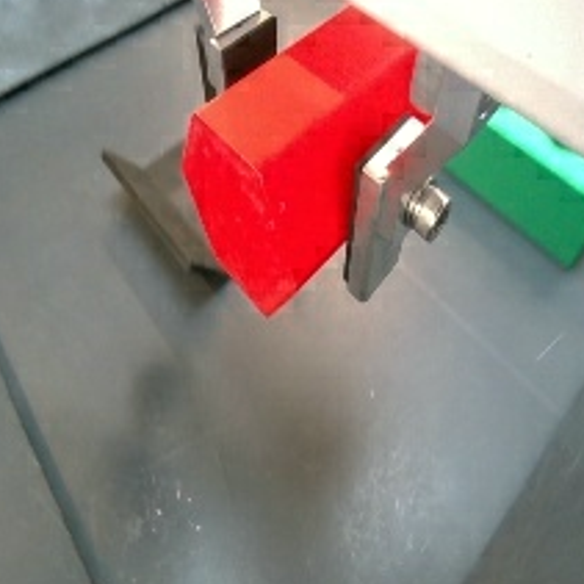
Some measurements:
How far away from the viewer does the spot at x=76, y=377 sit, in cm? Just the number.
28.4
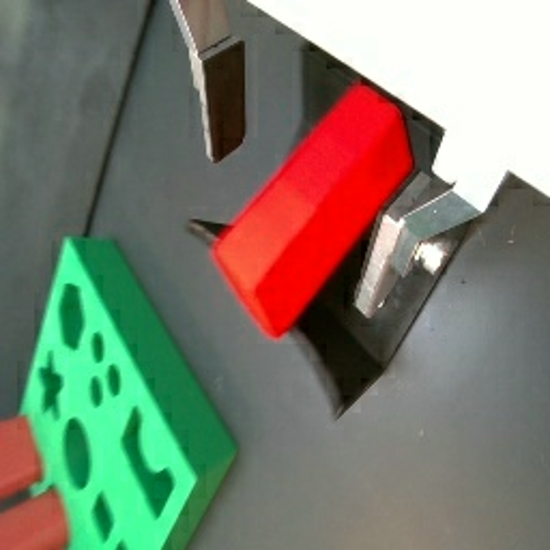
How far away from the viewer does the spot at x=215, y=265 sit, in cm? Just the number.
29.1
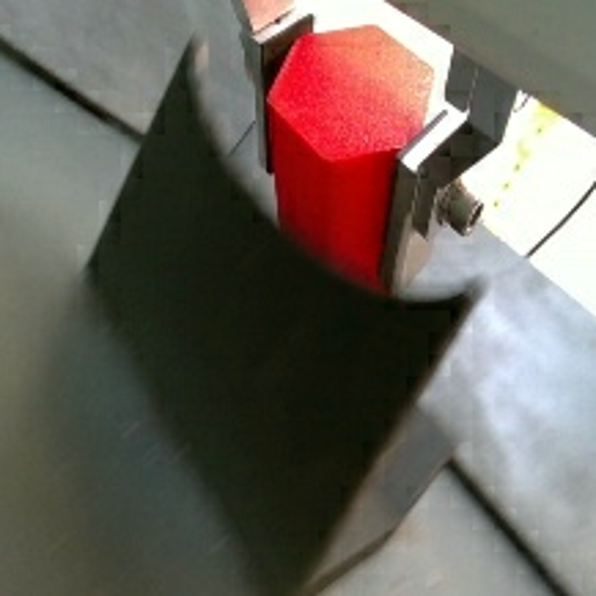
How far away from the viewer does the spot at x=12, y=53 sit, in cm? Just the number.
29.6
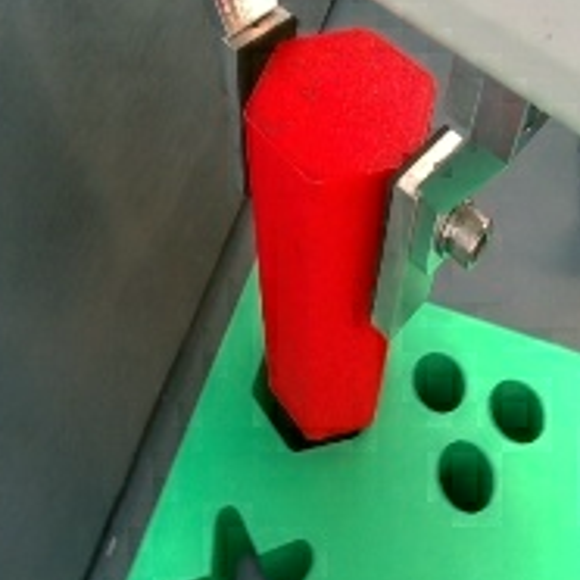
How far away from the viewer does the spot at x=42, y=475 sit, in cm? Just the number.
21.3
